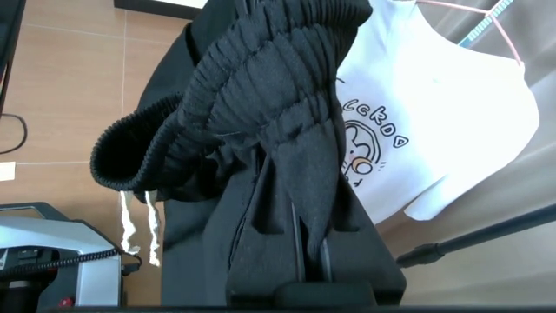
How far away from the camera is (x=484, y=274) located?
2.167 ft

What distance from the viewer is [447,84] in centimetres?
50.2

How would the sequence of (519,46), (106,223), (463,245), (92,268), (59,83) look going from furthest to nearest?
(59,83), (106,223), (92,268), (519,46), (463,245)

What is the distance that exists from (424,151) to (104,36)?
1690 mm

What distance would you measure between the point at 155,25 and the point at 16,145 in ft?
3.37

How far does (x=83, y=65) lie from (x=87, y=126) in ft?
1.21

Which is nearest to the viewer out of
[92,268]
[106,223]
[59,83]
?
[92,268]

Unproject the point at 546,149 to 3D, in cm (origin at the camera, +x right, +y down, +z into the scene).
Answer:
(50.2, -0.8, 51.1)

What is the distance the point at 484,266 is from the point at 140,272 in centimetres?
107.3

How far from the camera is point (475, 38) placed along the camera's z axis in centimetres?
61.5

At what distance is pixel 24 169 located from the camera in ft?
3.47

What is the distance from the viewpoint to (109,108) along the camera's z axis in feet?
4.33

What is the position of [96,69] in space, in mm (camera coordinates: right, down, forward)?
(-899, -421, 1400)

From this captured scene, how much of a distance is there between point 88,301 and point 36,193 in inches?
21.72

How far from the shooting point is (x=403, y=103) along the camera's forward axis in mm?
564

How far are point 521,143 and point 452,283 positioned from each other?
43.1 cm

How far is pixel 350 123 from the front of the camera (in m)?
0.68

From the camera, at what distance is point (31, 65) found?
1.28 metres

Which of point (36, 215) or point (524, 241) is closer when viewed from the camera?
point (524, 241)

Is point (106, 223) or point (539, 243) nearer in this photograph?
point (539, 243)

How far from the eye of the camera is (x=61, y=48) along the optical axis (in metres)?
1.39

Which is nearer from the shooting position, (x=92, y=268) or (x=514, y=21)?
(x=514, y=21)

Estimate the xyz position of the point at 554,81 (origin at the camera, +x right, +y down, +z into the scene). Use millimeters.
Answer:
(493, -127, 489)
